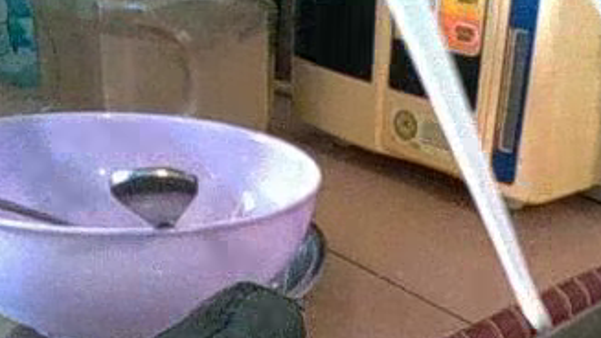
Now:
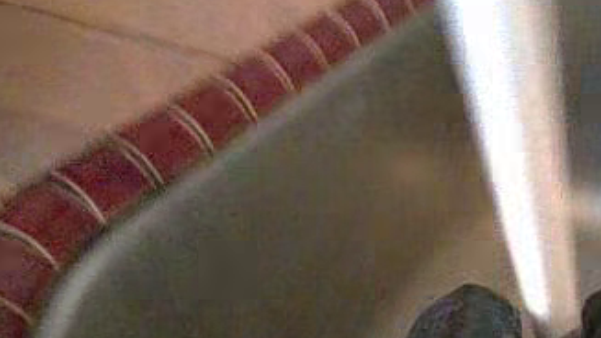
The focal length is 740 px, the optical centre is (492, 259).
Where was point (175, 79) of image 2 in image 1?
[436, 329]
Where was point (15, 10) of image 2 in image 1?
[330, 253]
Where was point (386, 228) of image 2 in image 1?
out of view
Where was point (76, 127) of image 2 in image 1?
out of view
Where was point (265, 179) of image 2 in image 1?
out of view
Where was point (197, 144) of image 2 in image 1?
out of view
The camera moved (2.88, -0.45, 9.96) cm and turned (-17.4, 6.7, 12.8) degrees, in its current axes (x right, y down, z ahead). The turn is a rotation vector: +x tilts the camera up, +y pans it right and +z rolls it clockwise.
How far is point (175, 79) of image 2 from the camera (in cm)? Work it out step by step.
In image 1: (436, 329)
Lens distortion: small
With the camera's turn undone = (436, 329) rotated by (17.4, -6.7, -12.8) degrees = (338, 124)
Parallax in x = 338 - 175 = 163 px
Pixels from centre = 338 - 492 = -154 px
Depth = (focal length * move right - pixels from centre * move ahead) / parallax = (740 * 2.88 - (-154) * 9.96) / 163 = (2131.2 - (-1533.84)) / 163 = 3665.04 / 163 = 22.5 cm
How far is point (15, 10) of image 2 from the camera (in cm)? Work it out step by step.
In image 1: (330, 253)
Lens distortion: small
With the camera's turn undone = (330, 253) rotated by (17.4, -6.7, -12.8) degrees = (204, 68)
Parallax in x = 204 - 15 = 189 px
Pixels from centre = 204 - 492 = -288 px
Depth = (focal length * move right - pixels from centre * move ahead) / parallax = (740 * 2.88 - (-288) * 9.96) / 189 = (2131.2 - (-2868.48)) / 189 = 4999.68 / 189 = 26.5 cm
